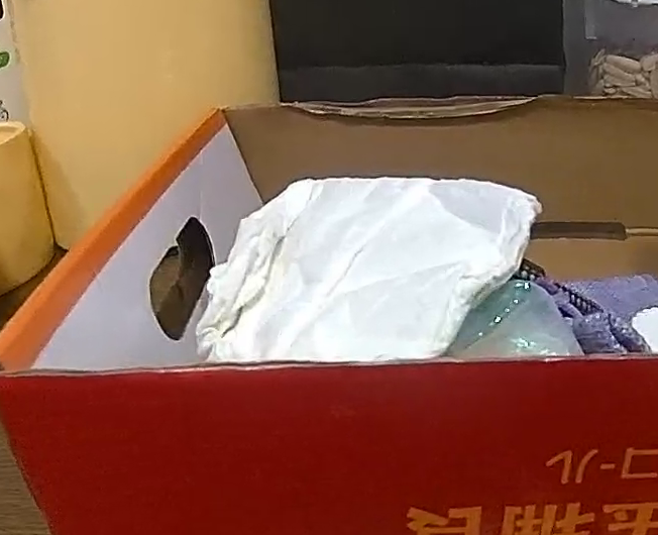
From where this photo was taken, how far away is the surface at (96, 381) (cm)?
~14.0 centimetres
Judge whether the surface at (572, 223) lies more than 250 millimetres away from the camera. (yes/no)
Yes
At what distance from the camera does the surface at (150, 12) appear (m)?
~0.338 metres
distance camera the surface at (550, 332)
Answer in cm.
~15.9 centimetres
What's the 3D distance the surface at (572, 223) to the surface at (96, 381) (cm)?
~26.9 centimetres
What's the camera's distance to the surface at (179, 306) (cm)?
~24.5 centimetres
